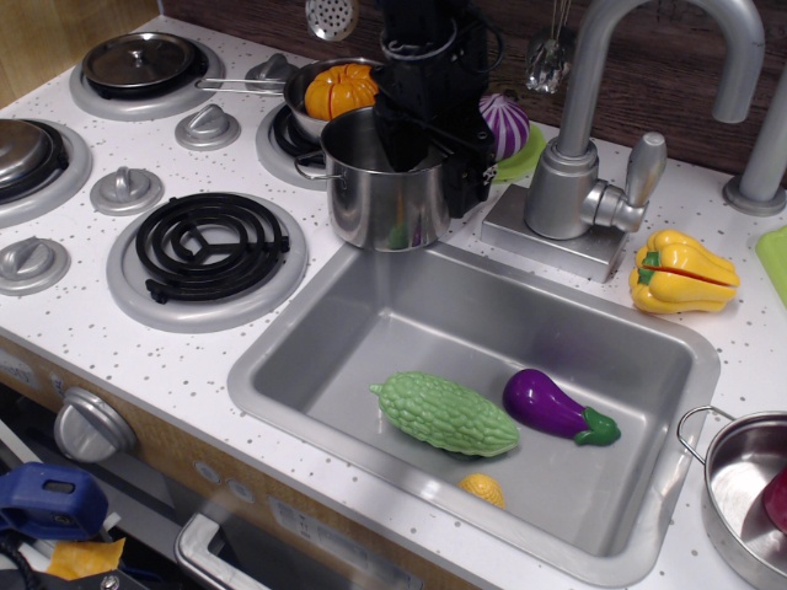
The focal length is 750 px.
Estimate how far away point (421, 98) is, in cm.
40.6
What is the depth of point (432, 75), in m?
0.39
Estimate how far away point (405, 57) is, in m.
0.38
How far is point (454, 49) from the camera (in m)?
0.38
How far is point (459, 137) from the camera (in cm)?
40.9
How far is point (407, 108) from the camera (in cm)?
42.6
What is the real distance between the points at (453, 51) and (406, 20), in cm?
2.9
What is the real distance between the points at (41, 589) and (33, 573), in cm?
0.7
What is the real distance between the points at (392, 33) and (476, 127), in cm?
6.9
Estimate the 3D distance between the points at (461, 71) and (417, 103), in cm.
2.9
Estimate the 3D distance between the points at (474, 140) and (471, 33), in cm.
5.5
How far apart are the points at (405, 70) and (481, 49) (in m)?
0.04
